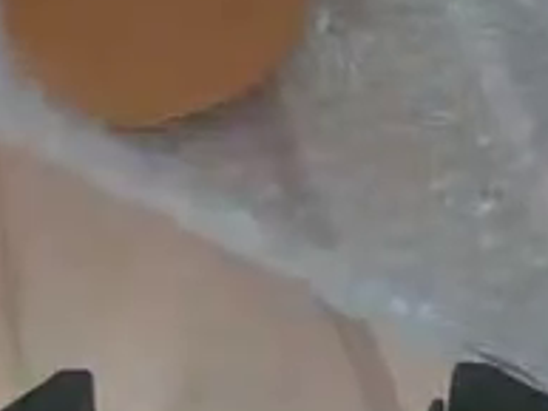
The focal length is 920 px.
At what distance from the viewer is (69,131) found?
201mm

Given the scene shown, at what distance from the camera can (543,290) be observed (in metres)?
0.19

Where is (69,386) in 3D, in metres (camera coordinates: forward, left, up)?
(0.095, 0.022, -0.019)

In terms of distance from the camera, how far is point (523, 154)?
0.665 feet

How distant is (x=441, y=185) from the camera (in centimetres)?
19.8

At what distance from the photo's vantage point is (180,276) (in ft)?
0.61

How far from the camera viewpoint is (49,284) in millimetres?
183

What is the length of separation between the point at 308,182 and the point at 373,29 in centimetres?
4.3

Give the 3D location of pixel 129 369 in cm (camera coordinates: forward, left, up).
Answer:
(17.6, 2.8, -3.2)

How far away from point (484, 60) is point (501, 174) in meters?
0.03

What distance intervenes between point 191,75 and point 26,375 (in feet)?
0.23

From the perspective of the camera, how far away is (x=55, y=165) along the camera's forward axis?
0.20m

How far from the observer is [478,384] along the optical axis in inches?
3.99

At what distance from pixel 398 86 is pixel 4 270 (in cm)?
9.5

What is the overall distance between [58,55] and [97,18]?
0.45 inches

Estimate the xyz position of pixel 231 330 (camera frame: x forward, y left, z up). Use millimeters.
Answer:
(181, 9, -25)

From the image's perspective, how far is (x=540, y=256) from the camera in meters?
0.19
